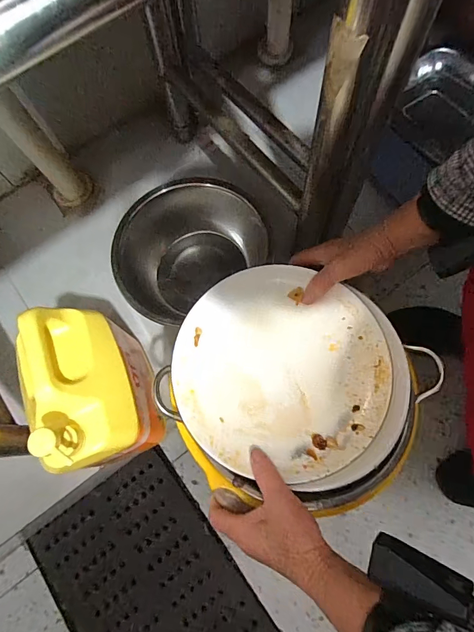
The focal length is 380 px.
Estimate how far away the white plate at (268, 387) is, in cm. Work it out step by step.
Endpoints: (170, 374), (393, 374)
True size ~ 25.6 cm
Apparent size = 393 - 170 = 223 px
Distance = focal length * true size / apparent size = 380 * 25.6 / 223 = 43.6 cm
